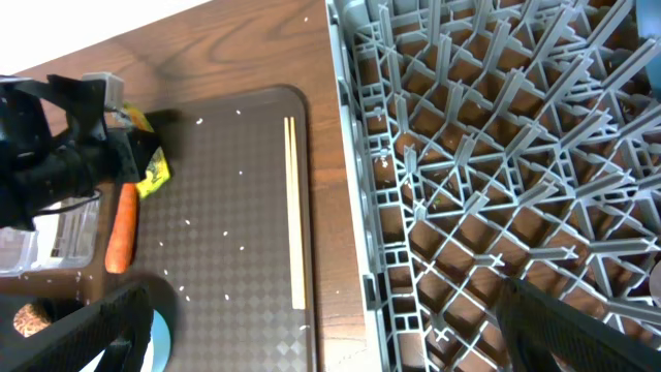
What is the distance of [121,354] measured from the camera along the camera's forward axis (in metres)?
0.071

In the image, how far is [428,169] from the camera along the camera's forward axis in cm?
37.8

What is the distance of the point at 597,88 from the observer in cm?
34.3

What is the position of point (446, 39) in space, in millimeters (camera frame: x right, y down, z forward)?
(116, -140, 324)

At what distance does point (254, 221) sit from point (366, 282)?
0.191 m

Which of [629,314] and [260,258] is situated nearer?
[629,314]

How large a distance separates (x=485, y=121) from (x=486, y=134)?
0.96 inches

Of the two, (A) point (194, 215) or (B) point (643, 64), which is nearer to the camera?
(B) point (643, 64)

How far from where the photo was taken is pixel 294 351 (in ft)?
1.242

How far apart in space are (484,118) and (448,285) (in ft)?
0.624

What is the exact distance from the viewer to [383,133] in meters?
0.394

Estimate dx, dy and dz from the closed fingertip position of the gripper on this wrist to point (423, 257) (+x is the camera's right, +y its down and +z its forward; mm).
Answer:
(105, 45, 268)

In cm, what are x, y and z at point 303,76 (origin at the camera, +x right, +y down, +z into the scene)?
(-3.3, -14.7, 46.1)

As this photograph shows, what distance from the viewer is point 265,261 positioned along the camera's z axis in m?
0.411

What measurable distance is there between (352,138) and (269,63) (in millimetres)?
235

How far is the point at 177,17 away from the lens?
0.550 m

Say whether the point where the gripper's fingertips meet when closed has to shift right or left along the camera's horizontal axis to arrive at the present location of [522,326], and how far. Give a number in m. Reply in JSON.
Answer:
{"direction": "right", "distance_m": 0.042}

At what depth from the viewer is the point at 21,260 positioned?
0.391 m

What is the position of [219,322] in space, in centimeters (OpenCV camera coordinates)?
(-13.2, 17.0, 40.9)

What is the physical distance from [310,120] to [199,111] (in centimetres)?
17.2

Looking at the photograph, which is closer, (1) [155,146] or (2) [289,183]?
(2) [289,183]

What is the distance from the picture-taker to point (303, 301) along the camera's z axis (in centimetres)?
38.8

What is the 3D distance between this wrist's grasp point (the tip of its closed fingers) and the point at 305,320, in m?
0.314

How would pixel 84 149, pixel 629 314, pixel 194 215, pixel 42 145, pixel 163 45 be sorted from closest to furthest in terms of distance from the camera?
pixel 629 314
pixel 42 145
pixel 84 149
pixel 194 215
pixel 163 45

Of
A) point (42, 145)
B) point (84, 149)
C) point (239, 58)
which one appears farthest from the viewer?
point (239, 58)

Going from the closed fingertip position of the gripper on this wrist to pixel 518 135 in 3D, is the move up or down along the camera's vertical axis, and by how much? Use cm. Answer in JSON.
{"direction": "up", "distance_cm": 7.9}

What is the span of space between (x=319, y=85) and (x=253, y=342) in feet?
1.095
